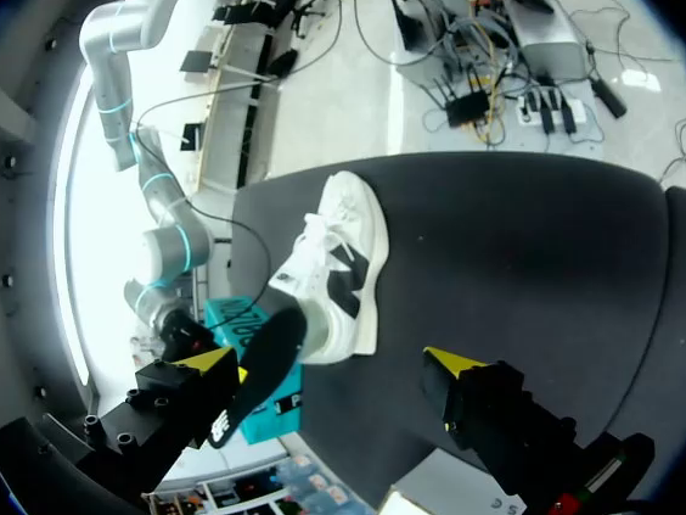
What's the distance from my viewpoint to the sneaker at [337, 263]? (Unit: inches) 14 in
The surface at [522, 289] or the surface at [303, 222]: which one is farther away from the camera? the surface at [303, 222]
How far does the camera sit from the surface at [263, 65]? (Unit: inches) 112 in
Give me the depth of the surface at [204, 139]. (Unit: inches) 84 in
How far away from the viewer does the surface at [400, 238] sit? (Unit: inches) 14 in
